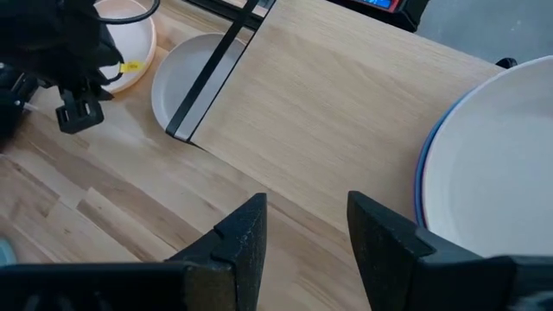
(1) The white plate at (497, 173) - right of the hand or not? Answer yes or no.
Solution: yes
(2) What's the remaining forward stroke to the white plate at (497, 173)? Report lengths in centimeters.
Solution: approximately 10.1 cm
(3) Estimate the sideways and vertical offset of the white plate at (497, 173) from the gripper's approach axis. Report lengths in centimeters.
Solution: right by 15.7 cm; down by 3.2 cm
